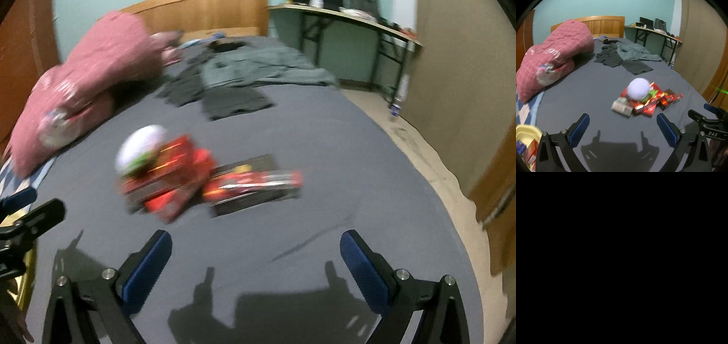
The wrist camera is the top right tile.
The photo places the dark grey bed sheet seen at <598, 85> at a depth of 14 inches.
